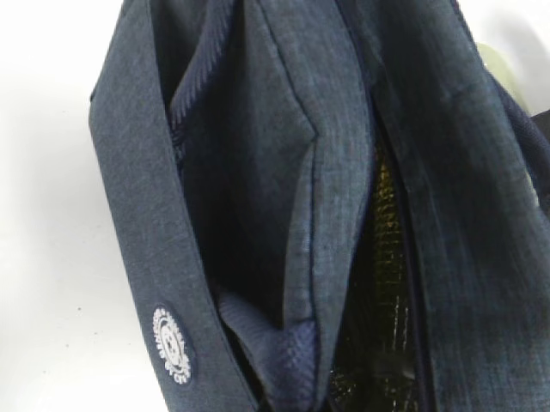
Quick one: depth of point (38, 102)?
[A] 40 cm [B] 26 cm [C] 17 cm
[B] 26 cm
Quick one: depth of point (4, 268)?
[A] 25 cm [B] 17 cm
[A] 25 cm
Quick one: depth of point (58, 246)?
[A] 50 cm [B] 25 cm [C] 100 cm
[B] 25 cm
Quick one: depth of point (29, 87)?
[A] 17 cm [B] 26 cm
[B] 26 cm
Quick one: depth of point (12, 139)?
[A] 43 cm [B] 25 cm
[B] 25 cm
